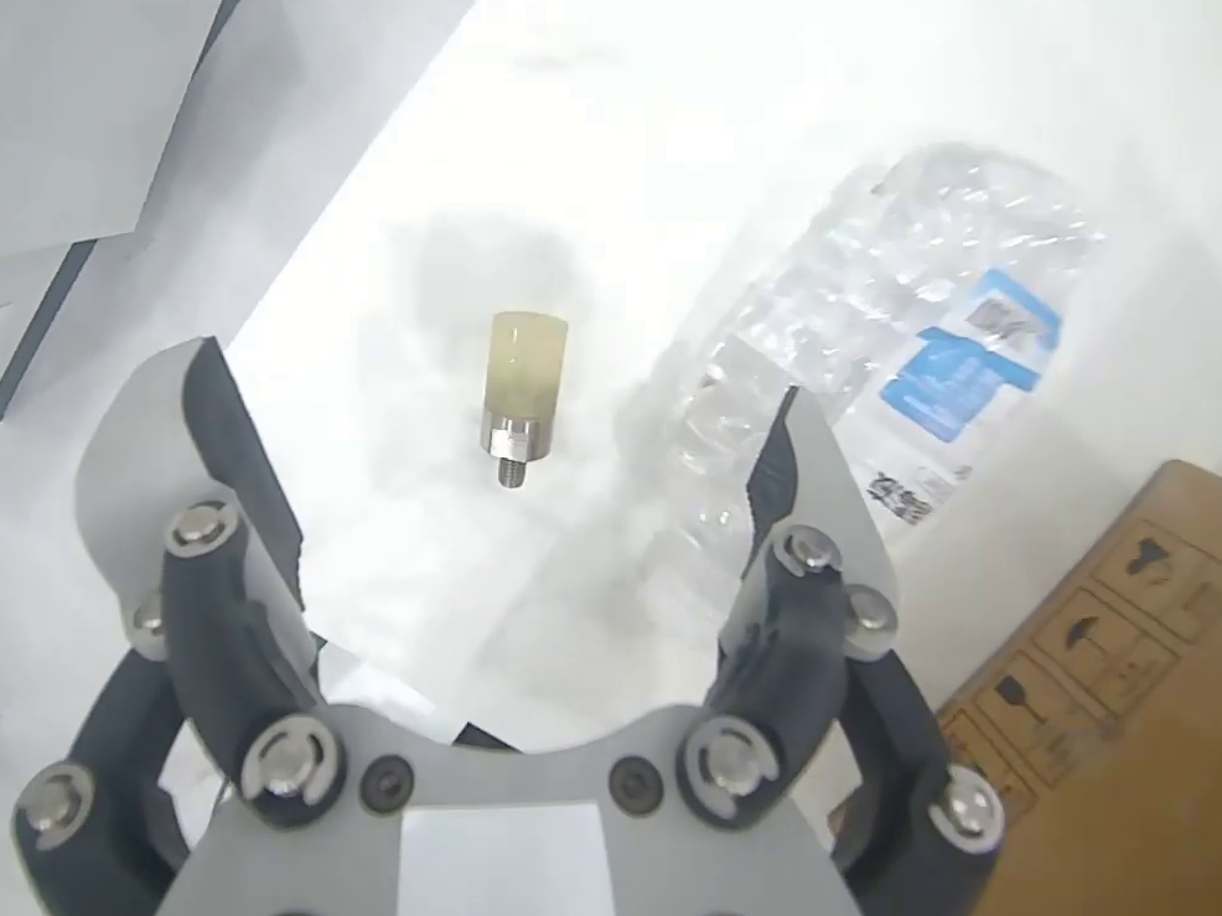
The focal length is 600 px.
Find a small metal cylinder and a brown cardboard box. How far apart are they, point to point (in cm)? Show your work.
Small metal cylinder: at (524, 341), depth ≈ 18.7 cm
Brown cardboard box: at (1142, 850), depth ≈ 17.2 cm
Gap across the image ≈ 26.5 cm
Depth gap = 18.7 - 17.2 = 1.5 cm
Total distance = √(gap across the image² + depth gap²) = √(26.5² + 1.5²) = 26.5 cm
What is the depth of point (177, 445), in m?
0.093
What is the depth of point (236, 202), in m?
0.763
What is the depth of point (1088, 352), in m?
0.224
